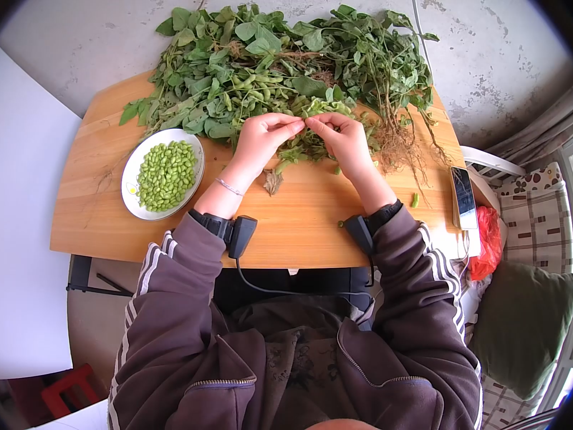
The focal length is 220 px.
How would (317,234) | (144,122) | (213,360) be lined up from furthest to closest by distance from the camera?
(144,122) > (317,234) > (213,360)

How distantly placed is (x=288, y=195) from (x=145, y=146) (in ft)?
1.11

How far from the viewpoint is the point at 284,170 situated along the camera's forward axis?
1.342ft

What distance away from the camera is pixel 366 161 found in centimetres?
32.8

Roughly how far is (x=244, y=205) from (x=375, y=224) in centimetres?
23.2

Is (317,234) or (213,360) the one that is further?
(317,234)

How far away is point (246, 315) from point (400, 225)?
0.35 meters

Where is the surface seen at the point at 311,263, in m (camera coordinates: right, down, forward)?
(0.045, 0.085, 0.377)

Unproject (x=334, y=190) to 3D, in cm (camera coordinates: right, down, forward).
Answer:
(9.0, -4.6, 40.4)

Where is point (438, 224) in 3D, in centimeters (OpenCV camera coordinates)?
(33.2, 1.5, 39.6)

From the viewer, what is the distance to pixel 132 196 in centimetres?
38.0

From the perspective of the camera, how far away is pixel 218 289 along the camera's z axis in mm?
543

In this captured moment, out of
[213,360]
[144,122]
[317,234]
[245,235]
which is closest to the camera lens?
[213,360]

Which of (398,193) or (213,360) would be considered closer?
(213,360)

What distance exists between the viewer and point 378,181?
328mm

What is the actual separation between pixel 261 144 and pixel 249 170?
44 millimetres

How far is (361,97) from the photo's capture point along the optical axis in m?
0.45

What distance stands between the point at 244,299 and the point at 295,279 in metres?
0.15

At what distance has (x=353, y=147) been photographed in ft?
1.06

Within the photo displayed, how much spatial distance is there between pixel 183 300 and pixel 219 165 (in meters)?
0.27

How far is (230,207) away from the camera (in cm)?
33.5

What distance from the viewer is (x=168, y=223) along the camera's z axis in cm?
36.9

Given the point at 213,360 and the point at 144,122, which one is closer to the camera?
the point at 213,360
